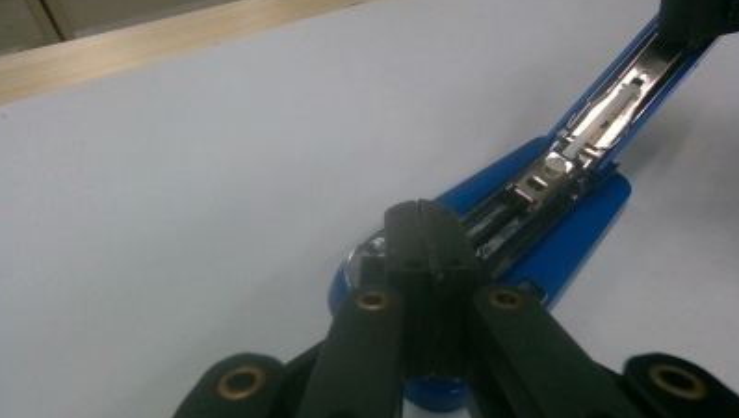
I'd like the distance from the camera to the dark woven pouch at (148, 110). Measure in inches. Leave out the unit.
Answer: Not in this picture
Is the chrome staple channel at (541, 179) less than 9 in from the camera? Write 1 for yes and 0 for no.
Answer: 1
